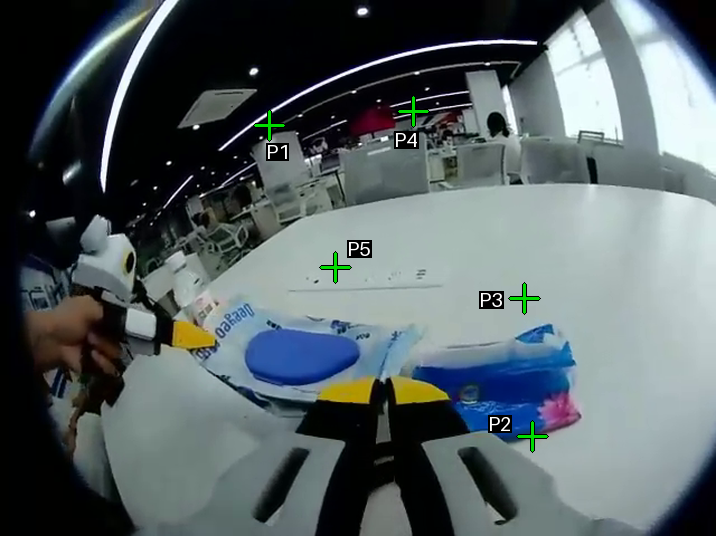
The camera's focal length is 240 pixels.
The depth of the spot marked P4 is 189.3 inches.
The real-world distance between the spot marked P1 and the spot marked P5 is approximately 227.7 inches.
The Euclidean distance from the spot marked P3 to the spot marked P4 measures 240.5 inches.
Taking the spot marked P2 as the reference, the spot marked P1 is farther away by 166.7 inches.
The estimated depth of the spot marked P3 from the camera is 10.4 inches.
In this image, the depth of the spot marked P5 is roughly 19.5 inches.
